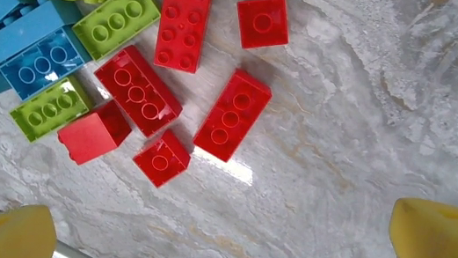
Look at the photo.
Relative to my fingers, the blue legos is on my left.
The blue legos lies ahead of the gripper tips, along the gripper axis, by 17 cm.
